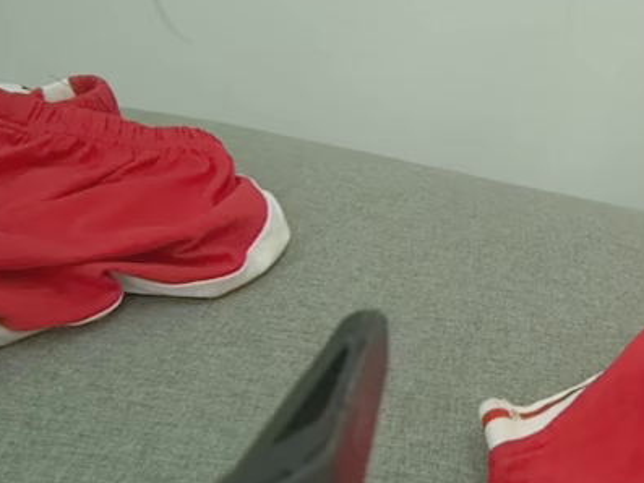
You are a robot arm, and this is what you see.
I need the actual distance from the surface at x=125, y=315 to the surface at x=299, y=350, not the on-screen one.
A. 12.4 cm
B. 6.1 cm
Answer:
B.
How far does the camera sit from the surface at x=174, y=234?
A. 10.8 cm
B. 18.1 cm
C. 6.4 cm
D. 30.3 cm
Answer:
D.
Compare the depth of the surface at x=557, y=205 and the surface at x=125, y=315. Which is farther?
A. the surface at x=125, y=315
B. the surface at x=557, y=205
Answer:
B.
Order the surface at x=617, y=261 and the surface at x=219, y=383 by distance to the camera: which is closest?
A. the surface at x=219, y=383
B. the surface at x=617, y=261
Answer:
A.
between the surface at x=299, y=350 and the surface at x=440, y=44 which is further from camera
A. the surface at x=299, y=350
B. the surface at x=440, y=44
Answer:
B.
